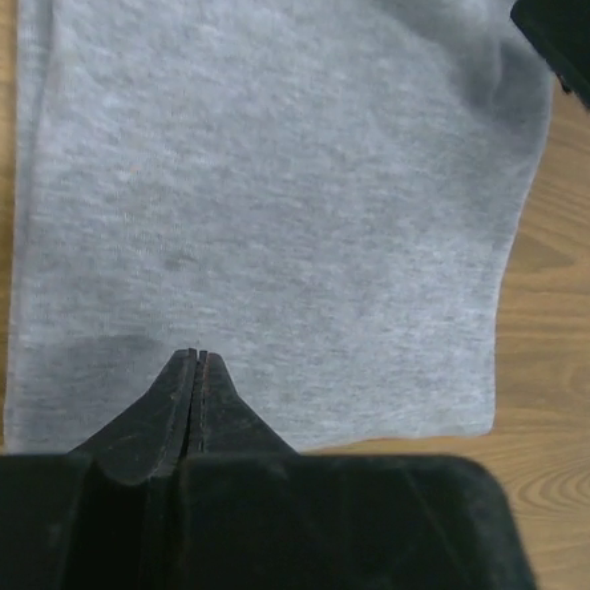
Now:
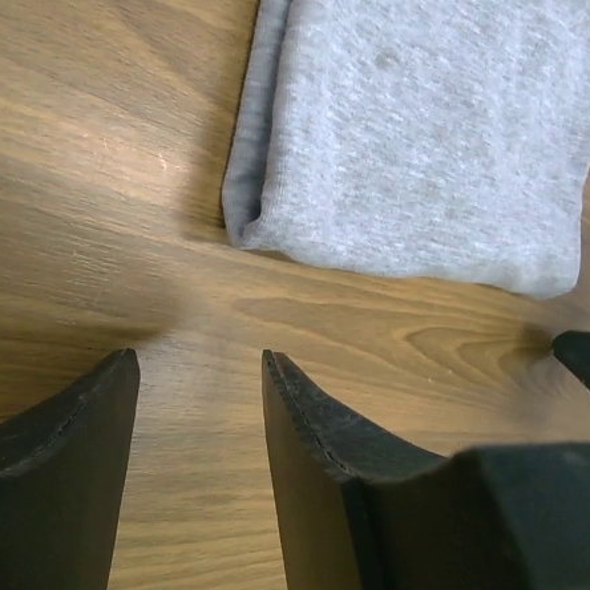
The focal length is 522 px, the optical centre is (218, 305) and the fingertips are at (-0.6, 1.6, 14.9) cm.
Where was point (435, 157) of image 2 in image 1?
[263, 341]
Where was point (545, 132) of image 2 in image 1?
[428, 275]
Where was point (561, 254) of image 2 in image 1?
[457, 404]
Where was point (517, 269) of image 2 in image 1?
[395, 432]
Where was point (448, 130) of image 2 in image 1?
[279, 311]
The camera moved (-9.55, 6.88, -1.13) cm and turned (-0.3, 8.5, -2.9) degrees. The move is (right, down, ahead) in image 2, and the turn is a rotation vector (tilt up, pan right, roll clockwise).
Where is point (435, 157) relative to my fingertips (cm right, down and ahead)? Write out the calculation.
In image 1: (263, 341)
Lens distortion: small
Without the rotation = (263, 341) rotated by (0.3, -8.5, 2.9) degrees = (184, 338)
Parallax in x = 184 - 435 = -251 px
Pixels from centre = 184 - 218 = -34 px
Depth = (focal length * move right - pixels from centre * move ahead) / parallax = (522 * (-9.55) - (-34) * (-1.13)) / (-251) = (-4985.1 - 38.42) / (-251) = -5023.52 / (-251) = 20.0 cm
Right of the camera = (x - centre x) * depth / focal length = (435 - 218) * 20.0 / 522 = 8.3 cm
Down from the camera = (y - centre y) * depth / focal length = (157 - 305) * 20.0 / 522 = -5.7 cm
From the fingertips = (right, down, depth) - fingertips = (8.3, -5.7, 20.0) - (-0.6, 1.6, 14.9) = (8.9, -7.3, 5.1) cm
Is that point where the fingertips would close? no
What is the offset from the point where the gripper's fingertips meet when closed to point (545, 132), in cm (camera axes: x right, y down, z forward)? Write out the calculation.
In image 1: (428, 275)
Lens distortion: small
Without the rotation = (428, 275) rotated by (0.3, -8.5, 2.9) degrees = (344, 282)
Parallax in x = 344 - 545 = -201 px
Pixels from centre = 344 - 218 = 126 px
Depth = (focal length * move right - pixels from centre * move ahead) / parallax = (522 * (-9.55) - 126 * (-1.13)) / (-201) = (-4985.1 - (-142.38)) / (-201) = -4842.72 / (-201) = 24.1 cm
Right of the camera: about 15.3 cm
Down from the camera: about -8.1 cm
From the fingertips = (right, down, depth) - fingertips = (15.3, -8.1, 24.1) - (-0.6, 1.6, 14.9) = (15.9, -9.7, 9.2) cm
Is that point where the fingertips would close? no
